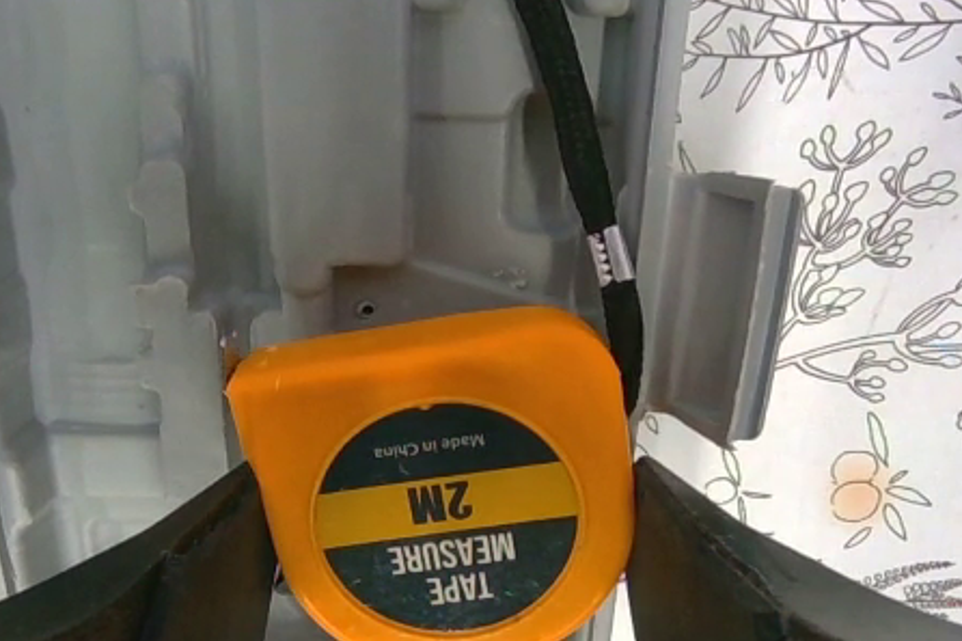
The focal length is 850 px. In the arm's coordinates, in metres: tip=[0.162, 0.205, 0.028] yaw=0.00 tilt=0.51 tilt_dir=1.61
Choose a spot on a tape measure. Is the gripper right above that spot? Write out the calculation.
Tape measure: at (443, 467)
Where the gripper would land: (450, 480)
Gap right in the picture ≈ -0.001 m
Gap up in the picture ≈ 0.012 m
Picture right, in the arm's axes = (cos(yaw), sin(yaw)) = (cos(0.00), sin(0.00)) = (1.000, 0.000)
Picture up, in the arm's axes = (-sin(yaw), cos(yaw)) = (0.000, 1.000)
Move = gap right × picture right + gap up × picture up = -0.001 × (1.000, 0.000) + 0.012 × (0.000, 1.000) = (-0.001, 0.012) m
Target = tip + move = (0.162, 0.205) + (-0.001, 0.012) = (0.161, 0.217) m
Distance to move = √((-0.001)² + 0.012²) = 0.012 m
Lined up (within 0.02 m)? 0.012 < 0.02, so yes
